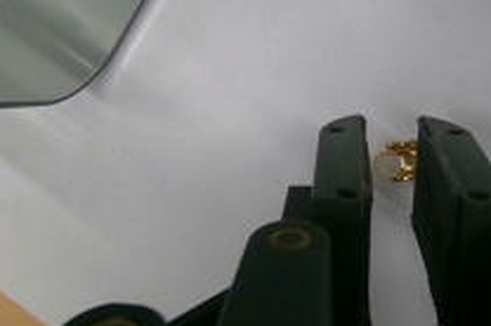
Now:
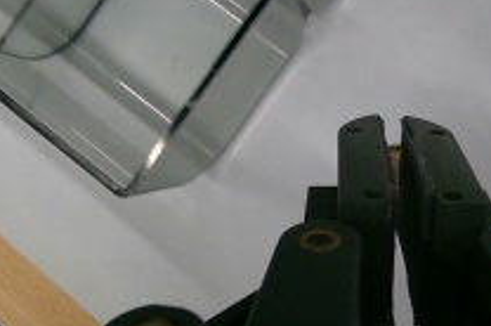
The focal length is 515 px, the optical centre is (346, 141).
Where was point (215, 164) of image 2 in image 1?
[100, 78]
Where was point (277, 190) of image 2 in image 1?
[178, 110]
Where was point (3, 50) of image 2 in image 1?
out of view
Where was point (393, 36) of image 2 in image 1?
out of view
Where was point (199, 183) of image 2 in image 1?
[81, 103]
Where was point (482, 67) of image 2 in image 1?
out of view
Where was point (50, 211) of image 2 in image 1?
out of view
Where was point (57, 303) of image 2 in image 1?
out of view
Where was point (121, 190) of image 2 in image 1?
out of view
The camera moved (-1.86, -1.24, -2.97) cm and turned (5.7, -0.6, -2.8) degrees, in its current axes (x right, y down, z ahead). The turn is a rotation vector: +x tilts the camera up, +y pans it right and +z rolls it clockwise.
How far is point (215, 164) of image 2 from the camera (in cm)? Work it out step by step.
Same point in image 1: (100, 78)
Lens distortion: small
Corrected for the turn = (100, 78) rotated by (-5.7, 0.6, 2.8) degrees = (111, 118)
Shift in x = 111 - 215 = -104 px
Pixels from centre = 111 - 346 = -235 px
Depth = (focal length × move right - pixels from centre × move ahead) / shift = (515 × (-1.86) - (-235) × (-2.97)) / (-104) = (-957.9 - 697.95) / (-104) = -1655.85 / (-104) = 15.9 cm
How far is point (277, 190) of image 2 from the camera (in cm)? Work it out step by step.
Same point in image 1: (178, 110)
Lens distortion: small
Corrected for the turn = (178, 110) rotated by (-5.7, 0.6, 2.8) degrees = (185, 153)
Shift in x = 185 - 277 = -92 px
Pixels from centre = 185 - 346 = -161 px
Depth = (focal length × move right - pixels from centre × move ahead) / shift = (515 × (-1.86) - (-161) × (-2.97)) / (-92) = (-957.9 - 478.17) / (-92) = -1436.07 / (-92) = 15.6 cm
